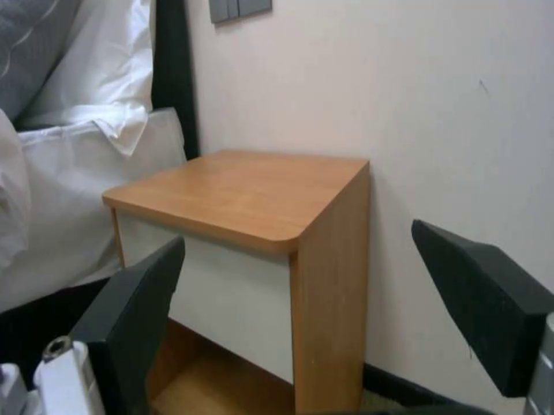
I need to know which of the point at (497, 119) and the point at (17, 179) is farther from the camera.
The point at (497, 119)
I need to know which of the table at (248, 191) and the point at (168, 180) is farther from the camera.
The point at (168, 180)
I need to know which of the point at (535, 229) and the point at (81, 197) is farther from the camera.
The point at (81, 197)
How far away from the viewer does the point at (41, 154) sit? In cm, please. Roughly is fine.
About 49 centimetres
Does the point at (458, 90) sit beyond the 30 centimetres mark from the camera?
Yes
